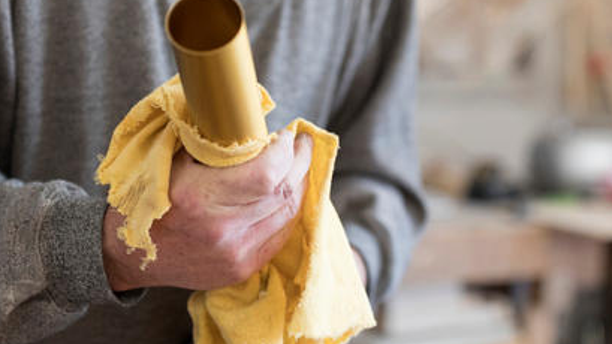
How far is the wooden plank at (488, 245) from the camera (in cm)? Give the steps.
Opposite edges: (412, 253), (553, 251)
Physical size: about 27.1 cm
Size in pixels = sqrt((553 - 412)^2 + (253 - 251)^2) = 141 px
Focal length: about 1250 px
Distance = focal length * physical size / size in pixels = 1250 * 27.1 / 141 = 240.2 cm
